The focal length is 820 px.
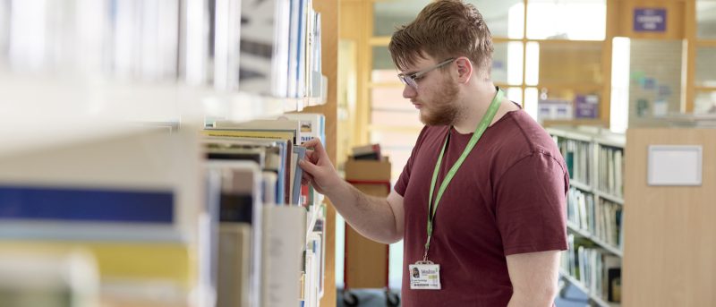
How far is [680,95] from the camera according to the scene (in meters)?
10.1

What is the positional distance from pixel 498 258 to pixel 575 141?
4.99 metres

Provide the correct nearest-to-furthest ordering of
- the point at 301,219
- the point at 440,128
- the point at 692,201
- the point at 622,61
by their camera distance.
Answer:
1. the point at 301,219
2. the point at 440,128
3. the point at 692,201
4. the point at 622,61

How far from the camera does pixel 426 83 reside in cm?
227

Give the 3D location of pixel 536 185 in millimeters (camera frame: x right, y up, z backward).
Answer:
(429, -77, -1979)

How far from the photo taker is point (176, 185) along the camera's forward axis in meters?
0.66

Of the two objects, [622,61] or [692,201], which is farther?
[622,61]

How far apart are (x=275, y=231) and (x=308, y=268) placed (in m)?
1.33

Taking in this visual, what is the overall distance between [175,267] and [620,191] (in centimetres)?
531

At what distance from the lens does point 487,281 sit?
6.98 ft

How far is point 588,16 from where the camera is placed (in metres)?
10.0

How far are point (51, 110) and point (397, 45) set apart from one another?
187 cm

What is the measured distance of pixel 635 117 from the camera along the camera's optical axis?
1007 cm

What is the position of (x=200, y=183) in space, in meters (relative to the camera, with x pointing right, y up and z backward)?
(-0.14, -0.03, -0.72)

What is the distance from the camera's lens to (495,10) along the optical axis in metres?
10.0

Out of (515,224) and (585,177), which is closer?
(515,224)

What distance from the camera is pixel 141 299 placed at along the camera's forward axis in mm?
611

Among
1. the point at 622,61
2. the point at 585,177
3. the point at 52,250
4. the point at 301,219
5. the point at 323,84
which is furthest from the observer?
the point at 622,61

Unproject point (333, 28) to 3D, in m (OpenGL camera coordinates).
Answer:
(-0.11, 0.55, -3.58)

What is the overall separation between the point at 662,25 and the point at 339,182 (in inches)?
345

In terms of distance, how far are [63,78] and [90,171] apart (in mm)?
166

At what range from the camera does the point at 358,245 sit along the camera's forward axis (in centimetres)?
600

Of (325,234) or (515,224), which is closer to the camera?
(515,224)
